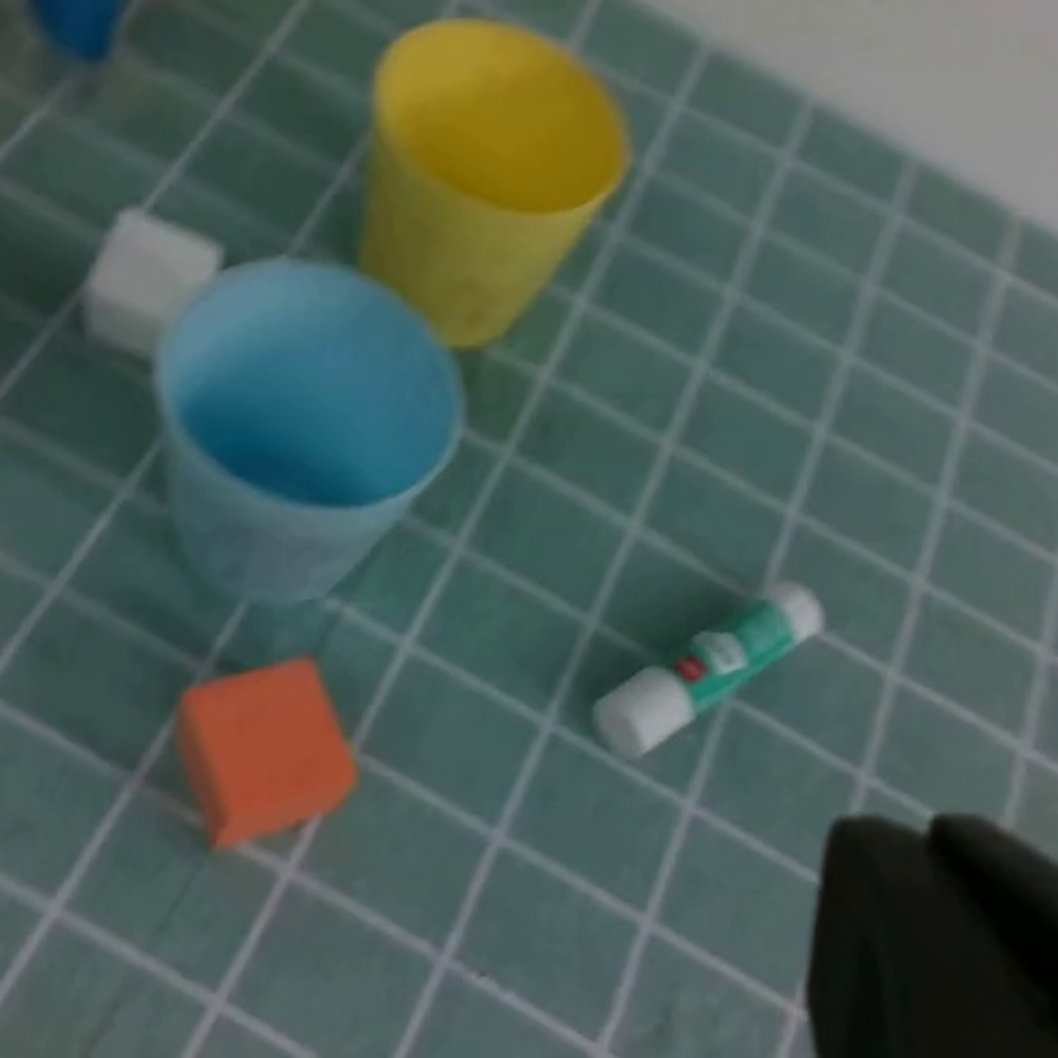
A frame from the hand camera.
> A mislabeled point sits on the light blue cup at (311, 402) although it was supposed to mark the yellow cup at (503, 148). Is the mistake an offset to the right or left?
Left
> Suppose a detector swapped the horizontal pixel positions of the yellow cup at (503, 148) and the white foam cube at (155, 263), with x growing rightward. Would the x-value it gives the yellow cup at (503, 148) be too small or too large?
Too small
